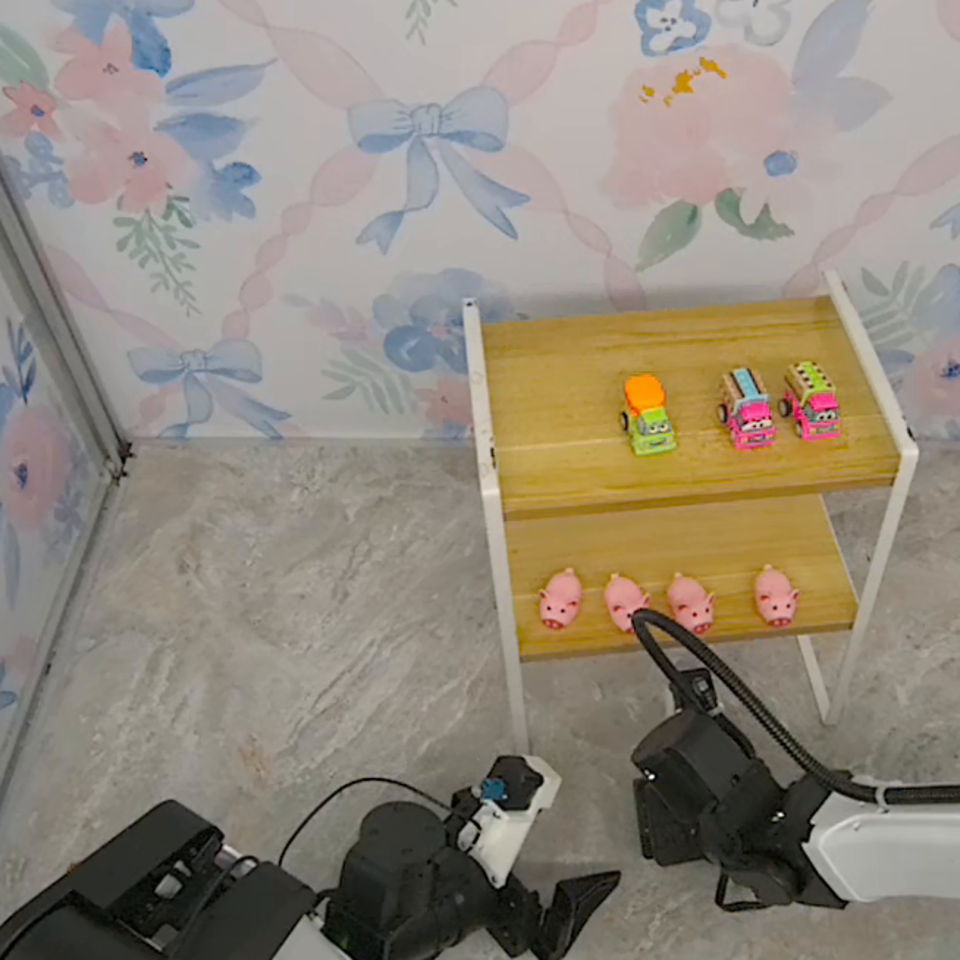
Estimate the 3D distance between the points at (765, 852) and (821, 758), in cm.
30.1
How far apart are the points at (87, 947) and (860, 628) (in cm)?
61.0
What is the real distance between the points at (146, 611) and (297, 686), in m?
0.189
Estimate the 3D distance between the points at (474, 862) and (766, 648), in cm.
38.6
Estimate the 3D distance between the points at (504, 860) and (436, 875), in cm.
7.5
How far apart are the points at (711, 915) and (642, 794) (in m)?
0.121
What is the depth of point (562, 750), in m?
0.995
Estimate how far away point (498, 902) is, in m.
0.804
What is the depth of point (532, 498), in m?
0.738
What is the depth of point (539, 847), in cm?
93.6
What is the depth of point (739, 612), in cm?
88.1
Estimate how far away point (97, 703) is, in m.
1.026
